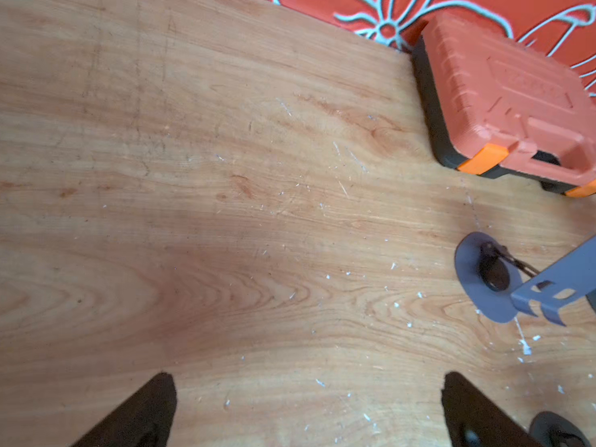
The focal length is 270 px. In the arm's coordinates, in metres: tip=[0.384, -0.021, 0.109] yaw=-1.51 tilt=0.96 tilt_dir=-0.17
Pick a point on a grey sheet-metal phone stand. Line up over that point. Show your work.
Grey sheet-metal phone stand: at (590, 268)
Spot straight below the gripper: (262, 381)
Gap right in the image ≈ 0.226 m
Gap up in the image ≈ 0.069 m
Image right, in the arm's axes = (cos(yaw), sin(yaw)) = (cos(-1.51), sin(-1.51)) = (0.061, -0.998)
Image up, in the arm's axes = (-sin(yaw), cos(yaw)) = (0.998, 0.061)
Move = gap right × image right + gap up × image up = 0.226 × (0.061, -0.998) + 0.069 × (0.998, 0.061) = (0.083, -0.221) m
Goal = tip + move = (0.384, -0.021) + (0.083, -0.221) = (0.467, -0.242) m
Distance to move = √(0.083² + (-0.221)²) = 0.236 m
Lined up before moving (within 0.02 m)? 0.236 ≥ 0.02, so no
